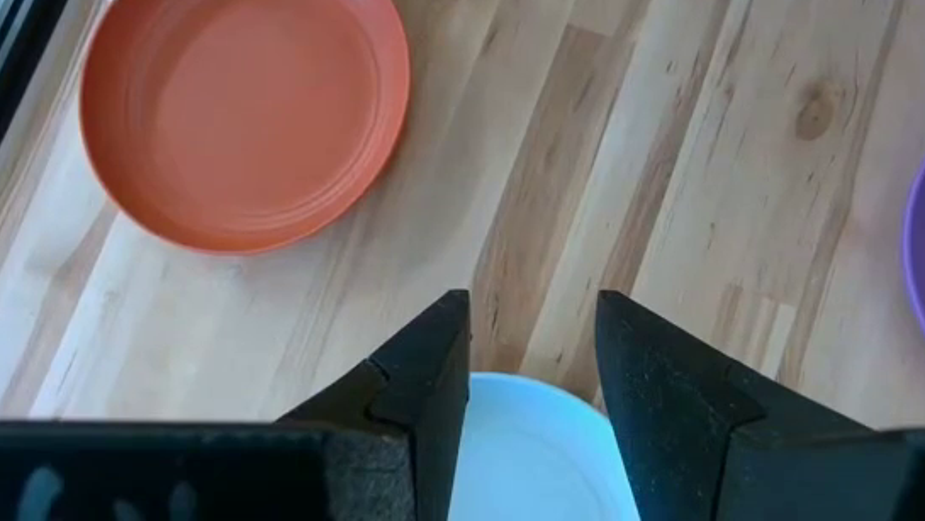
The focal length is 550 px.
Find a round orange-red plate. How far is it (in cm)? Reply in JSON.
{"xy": [245, 80], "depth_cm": 33.9}
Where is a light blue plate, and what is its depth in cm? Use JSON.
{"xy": [540, 470], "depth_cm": 30.2}
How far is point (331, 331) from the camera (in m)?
0.32
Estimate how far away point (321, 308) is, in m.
0.33
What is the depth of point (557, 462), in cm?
30.2
